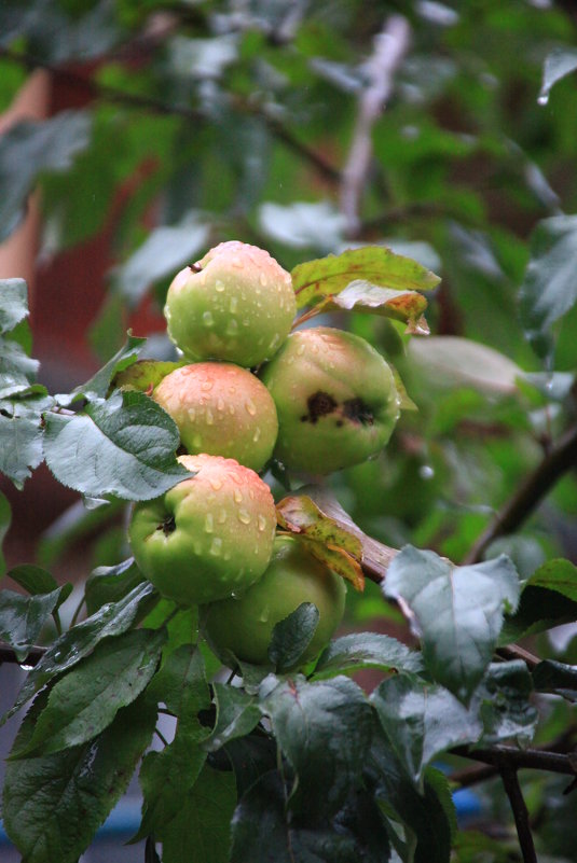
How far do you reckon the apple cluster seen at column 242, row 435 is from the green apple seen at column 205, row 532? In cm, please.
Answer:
5.0 cm
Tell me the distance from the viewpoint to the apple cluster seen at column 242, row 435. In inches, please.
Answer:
23.5 in
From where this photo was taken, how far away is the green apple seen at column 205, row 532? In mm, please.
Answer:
565 mm
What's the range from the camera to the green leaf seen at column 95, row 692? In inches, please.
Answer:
22.7 in
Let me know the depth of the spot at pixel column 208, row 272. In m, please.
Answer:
0.615 m
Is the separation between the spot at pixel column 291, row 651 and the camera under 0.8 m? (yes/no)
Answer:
yes
